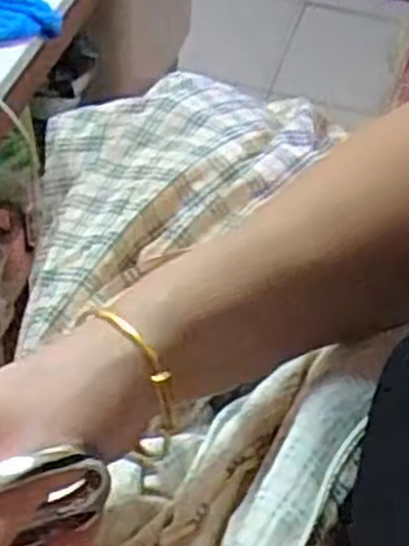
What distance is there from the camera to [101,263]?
1.772 feet

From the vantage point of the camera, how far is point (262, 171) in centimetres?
56.9

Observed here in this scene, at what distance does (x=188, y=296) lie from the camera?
1.230 ft

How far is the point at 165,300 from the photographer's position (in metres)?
0.37

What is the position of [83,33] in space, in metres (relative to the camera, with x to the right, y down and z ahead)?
(-0.144, -0.282, 1.090)

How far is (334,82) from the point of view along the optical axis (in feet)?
6.03

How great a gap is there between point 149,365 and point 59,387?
0.04 meters

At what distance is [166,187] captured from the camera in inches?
22.71

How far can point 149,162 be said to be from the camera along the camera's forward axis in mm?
601

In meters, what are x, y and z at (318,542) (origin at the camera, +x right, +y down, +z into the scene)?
(0.046, 0.109, 0.357)

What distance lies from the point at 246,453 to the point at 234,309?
0.08 metres

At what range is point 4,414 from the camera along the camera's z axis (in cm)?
32.5

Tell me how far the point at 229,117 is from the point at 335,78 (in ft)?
4.11

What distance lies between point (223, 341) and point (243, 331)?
0.01 meters

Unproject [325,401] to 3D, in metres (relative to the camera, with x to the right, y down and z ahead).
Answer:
(0.054, 0.058, 0.404)

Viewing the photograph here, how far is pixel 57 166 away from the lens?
2.210 ft
